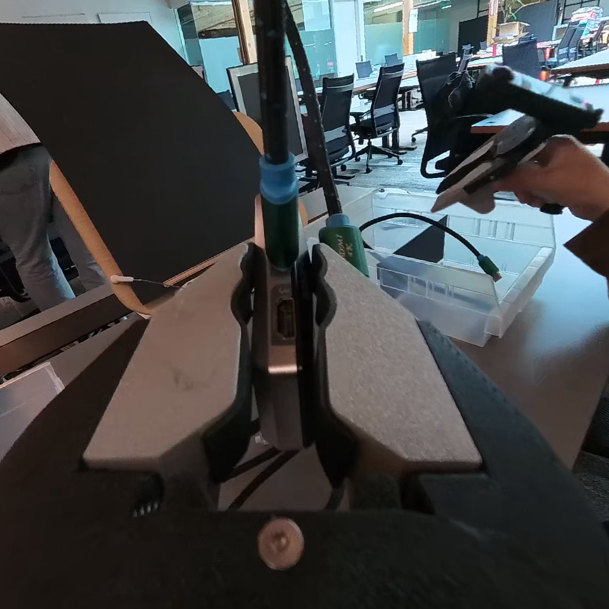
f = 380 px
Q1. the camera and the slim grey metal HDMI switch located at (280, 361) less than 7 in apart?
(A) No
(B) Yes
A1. B

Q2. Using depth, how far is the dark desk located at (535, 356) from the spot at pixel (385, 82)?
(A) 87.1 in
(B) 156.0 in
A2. B

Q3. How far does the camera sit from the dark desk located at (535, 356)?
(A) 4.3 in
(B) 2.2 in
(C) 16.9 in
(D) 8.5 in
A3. C

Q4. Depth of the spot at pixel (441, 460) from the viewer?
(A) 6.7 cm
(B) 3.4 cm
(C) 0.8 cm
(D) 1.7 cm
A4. A

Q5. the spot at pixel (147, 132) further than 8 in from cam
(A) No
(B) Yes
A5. B

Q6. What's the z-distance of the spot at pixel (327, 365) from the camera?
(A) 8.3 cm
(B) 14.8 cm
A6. A

